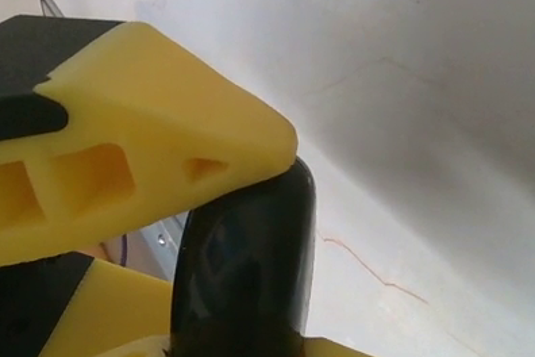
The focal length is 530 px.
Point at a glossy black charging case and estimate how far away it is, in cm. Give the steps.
Position in the image: (241, 280)
Edges: (173, 286), (309, 298)
Size in the image = √((309 − 173)² + (298 − 286)²) = 137 px
True size ≈ 2.2 cm
Distance from the camera = focal length × true size ÷ size in the image = 530 × 2.2 ÷ 137 = 8.5 cm
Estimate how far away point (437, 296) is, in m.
0.137
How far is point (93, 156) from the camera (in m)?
0.078
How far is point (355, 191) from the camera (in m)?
0.157
